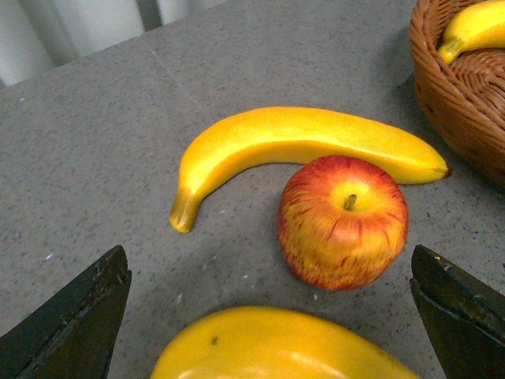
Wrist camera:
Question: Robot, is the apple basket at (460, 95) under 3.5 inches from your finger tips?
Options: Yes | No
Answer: No

